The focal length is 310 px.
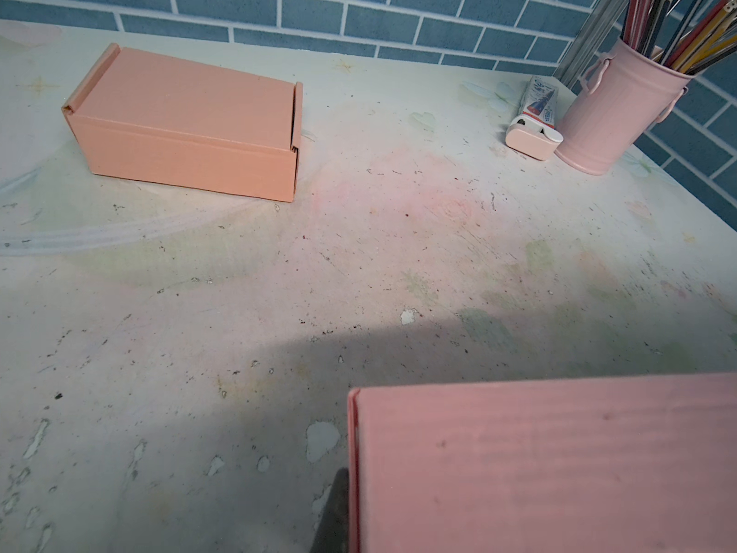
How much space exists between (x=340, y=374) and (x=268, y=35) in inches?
18.51

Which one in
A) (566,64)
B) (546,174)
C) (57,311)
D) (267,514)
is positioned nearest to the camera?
(267,514)

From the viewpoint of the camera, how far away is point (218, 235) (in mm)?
232

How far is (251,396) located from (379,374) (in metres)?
0.079

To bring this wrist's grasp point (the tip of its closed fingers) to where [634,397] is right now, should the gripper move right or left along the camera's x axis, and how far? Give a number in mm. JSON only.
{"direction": "right", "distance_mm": 72}

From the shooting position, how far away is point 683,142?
1.831 ft

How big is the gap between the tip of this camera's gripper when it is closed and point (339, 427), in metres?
0.089

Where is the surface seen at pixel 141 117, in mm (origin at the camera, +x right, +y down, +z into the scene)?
(-160, -104, 222)

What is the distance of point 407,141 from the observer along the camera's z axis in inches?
14.89

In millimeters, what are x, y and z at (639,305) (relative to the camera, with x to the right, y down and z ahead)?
(264, 27, 310)

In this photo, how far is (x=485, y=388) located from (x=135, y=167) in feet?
0.911

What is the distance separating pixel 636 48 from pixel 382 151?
29.5cm

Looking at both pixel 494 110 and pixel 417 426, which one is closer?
pixel 417 426

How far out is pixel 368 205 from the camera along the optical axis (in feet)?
0.964

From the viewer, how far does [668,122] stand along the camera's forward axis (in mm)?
573

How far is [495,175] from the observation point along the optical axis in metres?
0.384

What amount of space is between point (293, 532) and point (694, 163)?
2.488ft

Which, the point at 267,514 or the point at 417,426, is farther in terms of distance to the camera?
the point at 267,514

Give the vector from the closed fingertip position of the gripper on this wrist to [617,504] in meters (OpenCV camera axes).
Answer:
(0.054, -0.015, -0.028)

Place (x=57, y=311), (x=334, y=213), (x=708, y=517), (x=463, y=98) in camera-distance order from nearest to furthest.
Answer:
1. (x=708, y=517)
2. (x=57, y=311)
3. (x=334, y=213)
4. (x=463, y=98)

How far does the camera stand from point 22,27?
32.5cm

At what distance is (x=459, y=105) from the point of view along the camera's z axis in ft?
1.544

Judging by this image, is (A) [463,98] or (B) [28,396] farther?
(A) [463,98]

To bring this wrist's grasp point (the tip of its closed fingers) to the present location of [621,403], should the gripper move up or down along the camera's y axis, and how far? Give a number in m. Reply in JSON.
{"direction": "up", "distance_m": 0.028}

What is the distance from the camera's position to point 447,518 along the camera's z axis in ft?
0.190

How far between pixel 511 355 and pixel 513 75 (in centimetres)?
56.5

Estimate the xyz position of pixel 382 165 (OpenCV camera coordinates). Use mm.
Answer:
(14, -107, 337)
